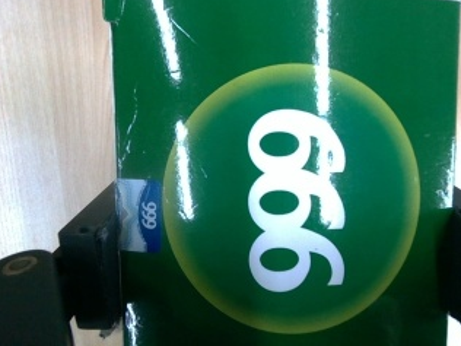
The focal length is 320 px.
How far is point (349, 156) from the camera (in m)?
0.072
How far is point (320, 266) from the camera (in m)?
0.074
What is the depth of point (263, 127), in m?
0.070
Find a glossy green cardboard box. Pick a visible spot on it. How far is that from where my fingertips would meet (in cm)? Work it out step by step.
Where the fingertips would meet: at (275, 189), depth ~ 11.2 cm
Glossy green cardboard box: at (286, 94), depth ~ 7.0 cm
Forward = object depth - fingertip depth = 7.0 - 11.2 = -4.2 cm
Right of the fingertips ~ -0.1 cm
Down from the fingertips ~ -2.3 cm
Distance = sqrt(forward**2 + right**2 + down**2) = sqrt((-4.2)**2 + (-0.1)**2 + (-2.3)**2) = 4.8 cm
